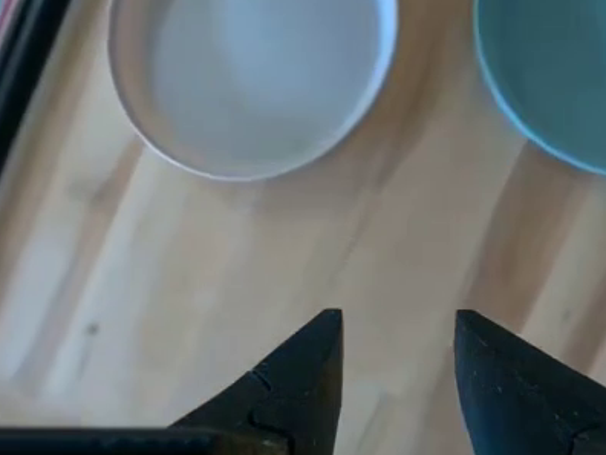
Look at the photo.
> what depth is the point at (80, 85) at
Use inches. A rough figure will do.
14 inches
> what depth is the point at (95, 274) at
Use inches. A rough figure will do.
14 inches
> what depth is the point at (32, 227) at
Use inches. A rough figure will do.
15 inches
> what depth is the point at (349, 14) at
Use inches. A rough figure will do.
12 inches
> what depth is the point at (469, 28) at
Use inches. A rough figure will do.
11 inches
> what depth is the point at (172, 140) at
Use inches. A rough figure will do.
13 inches
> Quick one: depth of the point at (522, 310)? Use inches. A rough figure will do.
11 inches
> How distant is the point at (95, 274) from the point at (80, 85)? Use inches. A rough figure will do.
5 inches
